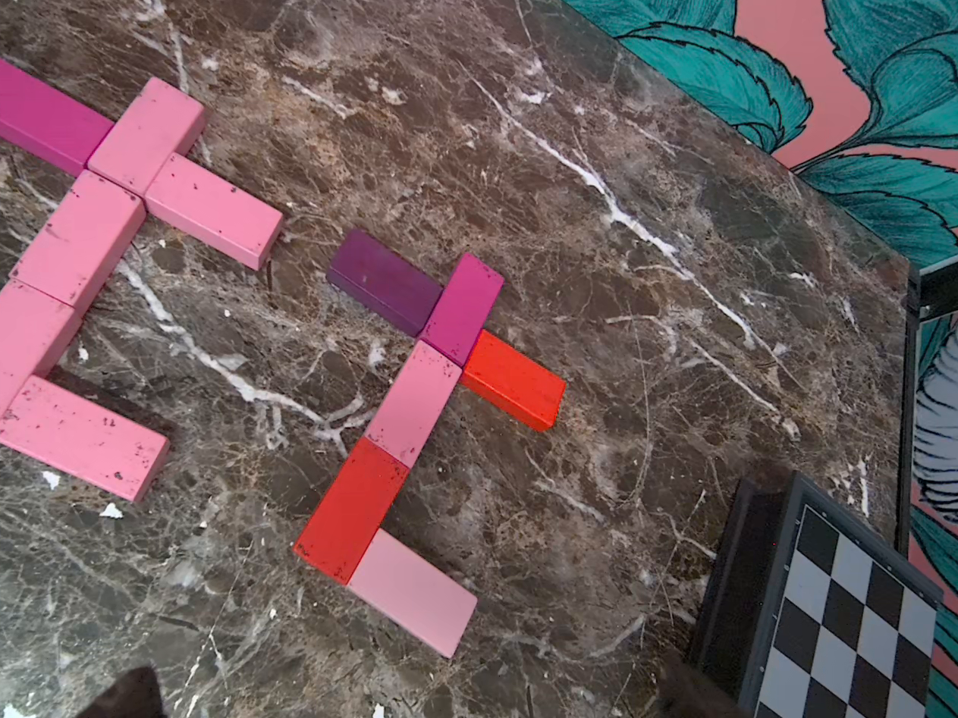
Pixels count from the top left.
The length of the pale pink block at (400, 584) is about 5.9 centimeters.
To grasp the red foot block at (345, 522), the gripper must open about 2.9 centimeters.
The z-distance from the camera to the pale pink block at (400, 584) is 24.4 centimeters.
